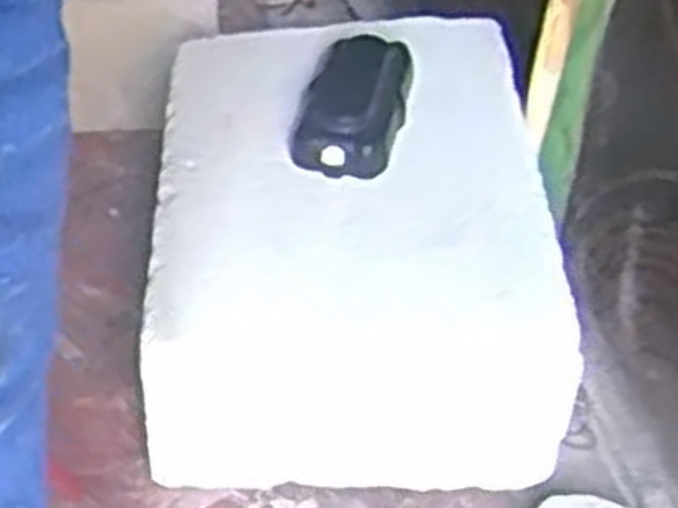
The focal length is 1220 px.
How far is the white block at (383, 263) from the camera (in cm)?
65.7
